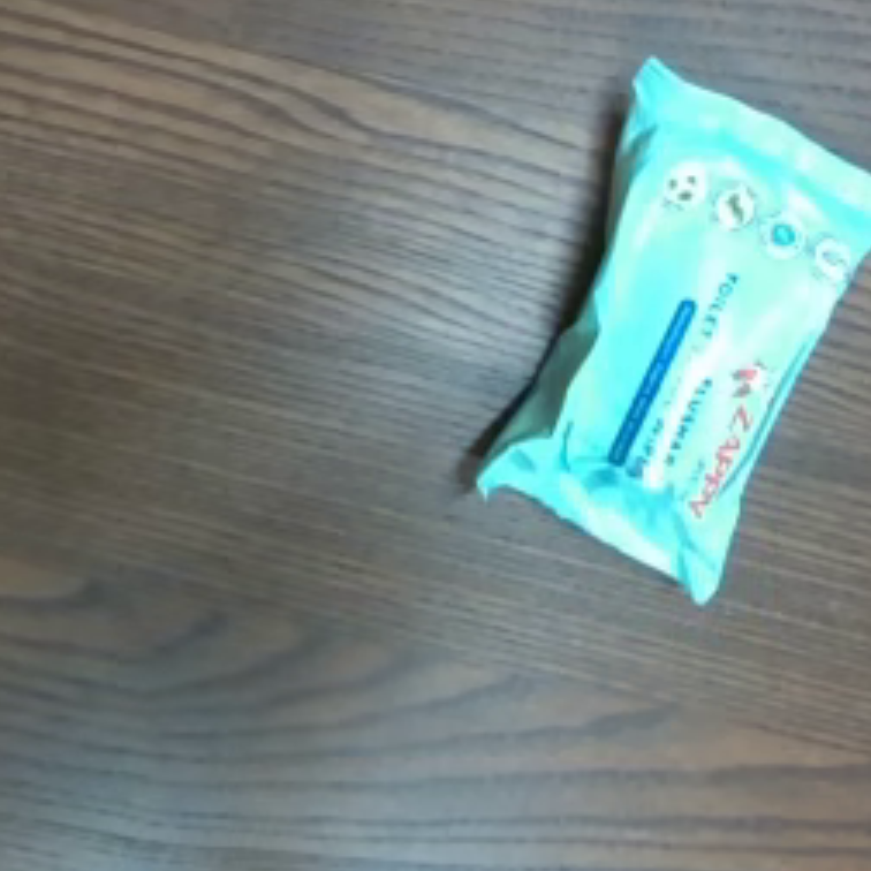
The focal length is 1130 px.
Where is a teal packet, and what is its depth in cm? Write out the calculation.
Pixel: (748, 219)
Edges: (581, 528), (779, 121)
Size in the image = sqrt((779 - 581)^2 + (528 - 121)^2) = 453 px
True size: about 12.4 cm
Depth = focal length * true size / size in the image = 1130 * 12.4 / 453 = 30.9 cm
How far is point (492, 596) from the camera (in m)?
0.348
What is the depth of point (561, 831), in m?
0.360
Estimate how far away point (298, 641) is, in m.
0.350
